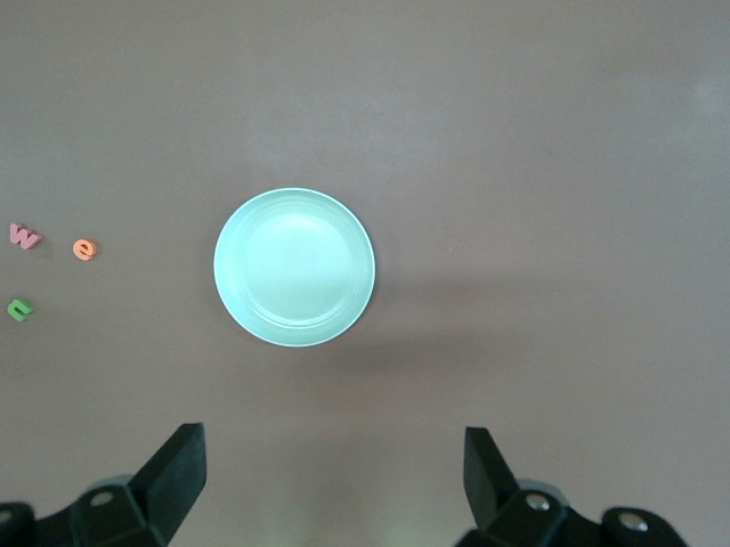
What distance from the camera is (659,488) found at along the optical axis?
60.3 centimetres

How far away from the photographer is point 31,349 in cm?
59.2

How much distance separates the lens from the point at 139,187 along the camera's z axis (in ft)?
1.81

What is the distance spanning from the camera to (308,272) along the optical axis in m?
0.56

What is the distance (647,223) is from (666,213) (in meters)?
0.03

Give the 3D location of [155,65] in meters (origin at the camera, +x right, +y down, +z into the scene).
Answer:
(-0.255, -0.253, 0.527)

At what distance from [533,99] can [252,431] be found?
561mm

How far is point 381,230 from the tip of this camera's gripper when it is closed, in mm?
410

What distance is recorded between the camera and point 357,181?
547 millimetres

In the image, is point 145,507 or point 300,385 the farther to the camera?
point 300,385

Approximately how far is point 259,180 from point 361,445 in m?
0.38

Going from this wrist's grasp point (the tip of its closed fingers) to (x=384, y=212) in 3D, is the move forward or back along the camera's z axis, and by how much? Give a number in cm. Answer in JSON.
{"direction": "forward", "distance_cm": 38.9}

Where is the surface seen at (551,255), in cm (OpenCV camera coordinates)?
(23.3, -2.5, 55.8)

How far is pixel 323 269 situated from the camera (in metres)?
0.56

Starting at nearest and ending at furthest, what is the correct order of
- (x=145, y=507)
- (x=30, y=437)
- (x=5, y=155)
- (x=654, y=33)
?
(x=145, y=507)
(x=654, y=33)
(x=5, y=155)
(x=30, y=437)

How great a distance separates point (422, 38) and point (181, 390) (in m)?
0.55

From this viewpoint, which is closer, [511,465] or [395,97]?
[395,97]

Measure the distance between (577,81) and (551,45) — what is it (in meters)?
0.05

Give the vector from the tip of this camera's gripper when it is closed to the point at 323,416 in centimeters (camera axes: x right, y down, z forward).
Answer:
(-5.0, 13.2, 43.5)

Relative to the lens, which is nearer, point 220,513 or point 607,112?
point 607,112

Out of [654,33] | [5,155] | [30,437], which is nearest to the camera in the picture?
[654,33]

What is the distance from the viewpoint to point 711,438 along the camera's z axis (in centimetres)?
59.1

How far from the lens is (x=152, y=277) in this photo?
57.2 cm

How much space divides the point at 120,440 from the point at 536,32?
75.6 centimetres

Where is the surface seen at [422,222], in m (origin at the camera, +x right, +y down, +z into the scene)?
(0.069, -0.066, 0.554)

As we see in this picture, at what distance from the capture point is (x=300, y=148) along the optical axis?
541mm

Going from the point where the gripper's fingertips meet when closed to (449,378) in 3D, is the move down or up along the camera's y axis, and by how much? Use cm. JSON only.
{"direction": "down", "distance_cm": 7.8}
